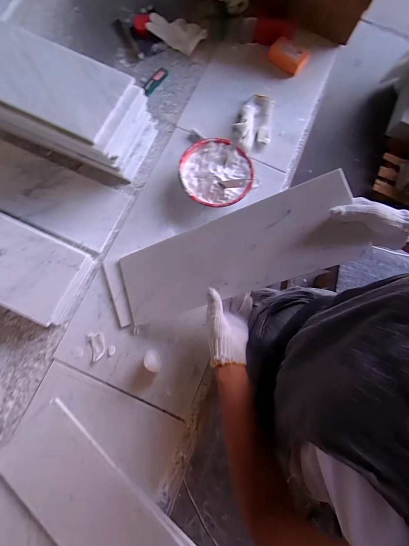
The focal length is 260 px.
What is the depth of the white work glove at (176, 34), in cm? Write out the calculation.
Edge pixels: (149, 13), (203, 40)
Actual size ≈ 16.3 cm
Size in the image = √((203 - 149)² + (40 - 13)²) = 60 px
Distance from the camera = focal length · actual size / size in the image = 260 · 16.3 / 60 = 70.6 cm
